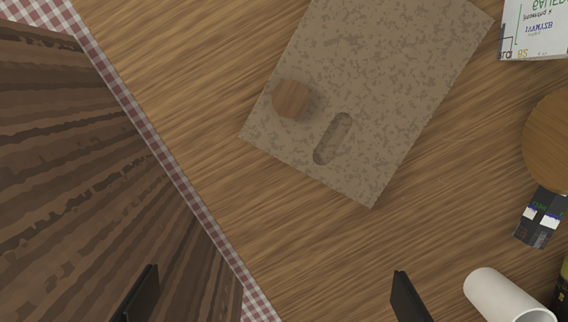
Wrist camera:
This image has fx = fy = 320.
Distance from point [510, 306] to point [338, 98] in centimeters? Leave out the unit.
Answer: 23
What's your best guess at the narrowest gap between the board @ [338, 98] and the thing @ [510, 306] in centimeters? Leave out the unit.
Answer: 13
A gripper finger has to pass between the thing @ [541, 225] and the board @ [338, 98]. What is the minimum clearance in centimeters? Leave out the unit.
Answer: 13
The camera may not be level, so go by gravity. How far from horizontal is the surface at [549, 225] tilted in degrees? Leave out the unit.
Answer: 0
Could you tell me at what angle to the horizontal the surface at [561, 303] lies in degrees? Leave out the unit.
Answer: 88
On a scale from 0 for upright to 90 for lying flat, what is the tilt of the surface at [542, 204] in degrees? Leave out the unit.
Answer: 0
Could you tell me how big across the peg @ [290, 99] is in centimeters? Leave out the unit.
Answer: 3
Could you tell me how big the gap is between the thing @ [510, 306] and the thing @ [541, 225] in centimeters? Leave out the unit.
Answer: 4
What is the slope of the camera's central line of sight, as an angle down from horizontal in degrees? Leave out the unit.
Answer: 76
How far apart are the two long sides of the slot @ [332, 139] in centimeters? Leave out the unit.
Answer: 2
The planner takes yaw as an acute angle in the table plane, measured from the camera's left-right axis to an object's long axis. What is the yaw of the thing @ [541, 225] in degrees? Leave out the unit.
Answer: 70
